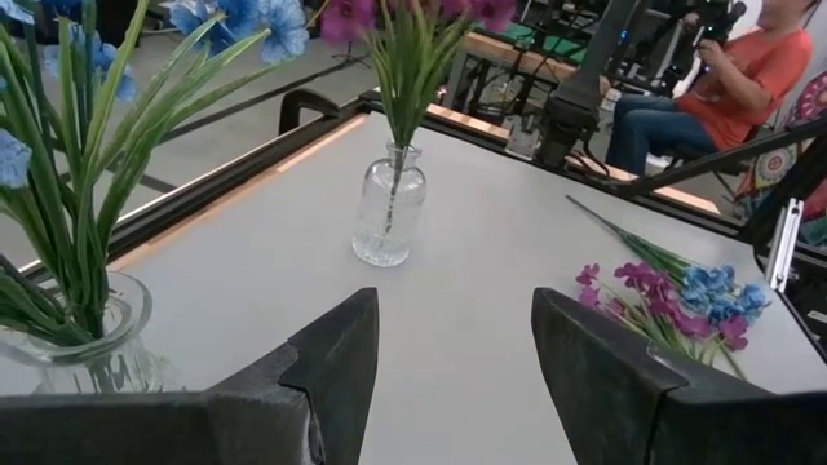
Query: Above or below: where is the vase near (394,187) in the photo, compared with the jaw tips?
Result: above
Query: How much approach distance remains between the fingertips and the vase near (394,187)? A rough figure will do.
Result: 12 in
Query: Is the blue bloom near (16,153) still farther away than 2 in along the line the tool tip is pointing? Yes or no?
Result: no
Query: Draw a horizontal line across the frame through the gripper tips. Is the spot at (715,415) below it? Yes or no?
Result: yes
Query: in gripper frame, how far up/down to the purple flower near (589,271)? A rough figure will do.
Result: down by 6 in
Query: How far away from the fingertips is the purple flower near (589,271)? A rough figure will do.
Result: 18 in
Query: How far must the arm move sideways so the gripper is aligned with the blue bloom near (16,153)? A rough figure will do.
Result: left by 5 in
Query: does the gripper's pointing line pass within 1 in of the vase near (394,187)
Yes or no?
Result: no
